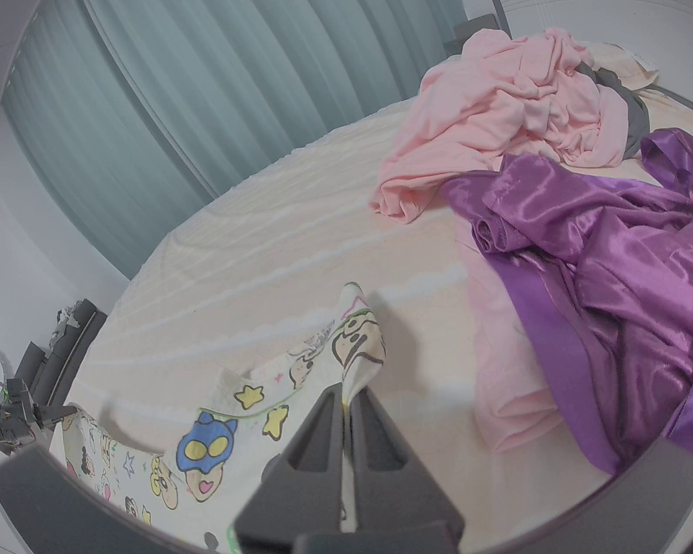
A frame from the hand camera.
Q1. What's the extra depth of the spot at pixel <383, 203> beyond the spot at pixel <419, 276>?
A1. ~49mm

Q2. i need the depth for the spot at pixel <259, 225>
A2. ~385mm

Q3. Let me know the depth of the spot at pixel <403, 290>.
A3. ~160mm

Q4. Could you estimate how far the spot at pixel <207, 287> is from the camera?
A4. ~317mm

